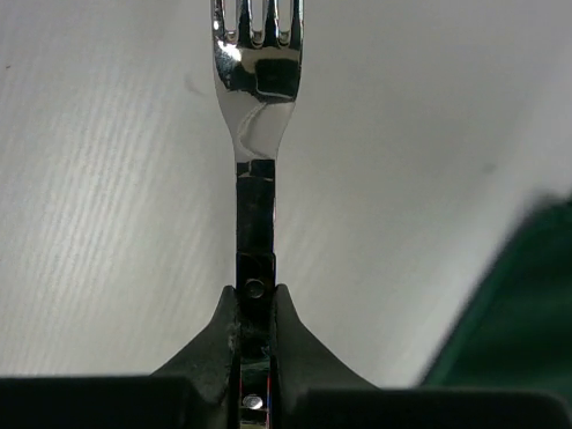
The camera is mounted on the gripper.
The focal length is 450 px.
Q: Camera distance of the silver fork at 258,80?
[a] 0.12 m
[b] 0.21 m
[c] 0.07 m
A: a
Q: Looking at this photo, would you say the spot at 64,275 is nearer to the camera than the spot at 550,340?
[a] Yes
[b] No
A: a
Q: Compare the depth of the spot at 35,143 and the spot at 262,53. Which is farther?
[a] the spot at 35,143
[b] the spot at 262,53
A: a
Q: i need the depth for the spot at 198,190
[a] 0.05 m
[b] 0.18 m
[c] 0.34 m
[d] 0.09 m
A: b
